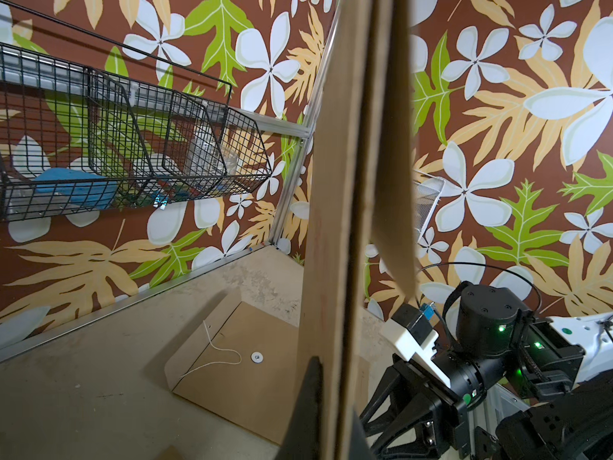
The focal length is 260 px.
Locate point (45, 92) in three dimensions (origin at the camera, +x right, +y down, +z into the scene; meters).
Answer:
(-0.320, -0.159, 0.342)

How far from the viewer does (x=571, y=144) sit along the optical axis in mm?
518

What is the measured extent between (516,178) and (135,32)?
789 mm

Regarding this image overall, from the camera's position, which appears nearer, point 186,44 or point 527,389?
point 527,389

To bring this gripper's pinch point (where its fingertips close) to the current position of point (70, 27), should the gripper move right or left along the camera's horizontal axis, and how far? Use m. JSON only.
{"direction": "left", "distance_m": 0.286}

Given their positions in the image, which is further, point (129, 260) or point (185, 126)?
point (129, 260)

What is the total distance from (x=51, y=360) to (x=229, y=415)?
283mm

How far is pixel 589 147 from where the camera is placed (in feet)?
1.652

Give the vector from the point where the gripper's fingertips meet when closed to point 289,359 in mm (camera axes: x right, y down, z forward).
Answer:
(-41, 210, 464)

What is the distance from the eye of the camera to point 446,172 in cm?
66.0

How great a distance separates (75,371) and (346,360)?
54.1 cm

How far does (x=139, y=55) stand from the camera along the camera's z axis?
0.398 m

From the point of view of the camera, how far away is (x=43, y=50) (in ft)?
1.058

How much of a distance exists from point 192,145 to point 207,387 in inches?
16.56

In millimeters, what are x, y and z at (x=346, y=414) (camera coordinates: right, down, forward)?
(11, 45, 67)

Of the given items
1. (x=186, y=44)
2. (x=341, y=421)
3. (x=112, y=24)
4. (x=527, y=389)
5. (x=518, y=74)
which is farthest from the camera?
(x=518, y=74)

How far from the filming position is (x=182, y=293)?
62.5cm

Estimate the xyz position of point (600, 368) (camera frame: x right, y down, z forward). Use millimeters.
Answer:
(359, 159, 287)

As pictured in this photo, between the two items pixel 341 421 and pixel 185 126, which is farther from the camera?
pixel 185 126

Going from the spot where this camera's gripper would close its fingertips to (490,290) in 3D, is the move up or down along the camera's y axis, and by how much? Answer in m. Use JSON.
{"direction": "down", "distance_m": 0.021}

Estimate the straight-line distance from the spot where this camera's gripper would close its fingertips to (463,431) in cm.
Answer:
26.4

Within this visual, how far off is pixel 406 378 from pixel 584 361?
0.699 ft

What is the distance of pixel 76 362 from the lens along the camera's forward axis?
43.9cm

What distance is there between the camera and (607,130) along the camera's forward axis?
19.10 inches

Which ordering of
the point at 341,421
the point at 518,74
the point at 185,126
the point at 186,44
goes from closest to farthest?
1. the point at 341,421
2. the point at 186,44
3. the point at 185,126
4. the point at 518,74

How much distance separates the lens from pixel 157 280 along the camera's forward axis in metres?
0.644

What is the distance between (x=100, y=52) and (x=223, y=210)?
400 millimetres
